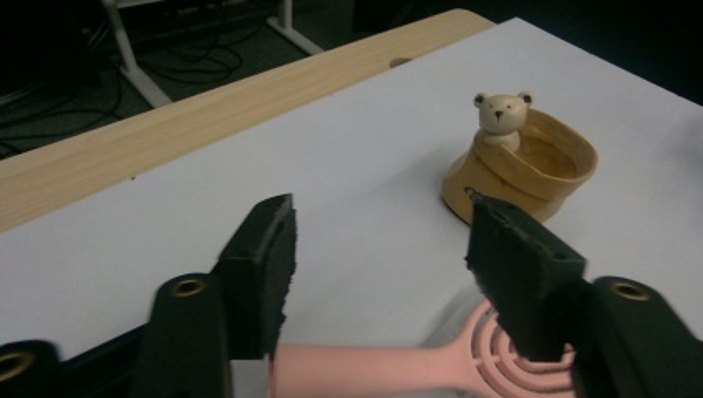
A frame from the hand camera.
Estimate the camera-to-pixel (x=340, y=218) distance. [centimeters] around 27.3 cm
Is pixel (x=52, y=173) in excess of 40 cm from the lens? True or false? false
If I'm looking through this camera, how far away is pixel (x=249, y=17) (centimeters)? around 185.8 cm
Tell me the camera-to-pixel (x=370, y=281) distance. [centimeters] around 24.1 cm
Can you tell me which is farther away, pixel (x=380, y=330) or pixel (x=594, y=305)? pixel (x=380, y=330)
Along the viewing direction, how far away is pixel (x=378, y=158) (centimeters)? around 32.2 cm
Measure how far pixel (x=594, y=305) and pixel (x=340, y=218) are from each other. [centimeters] around 21.6 cm
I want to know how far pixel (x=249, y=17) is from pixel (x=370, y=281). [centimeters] around 197.3 cm
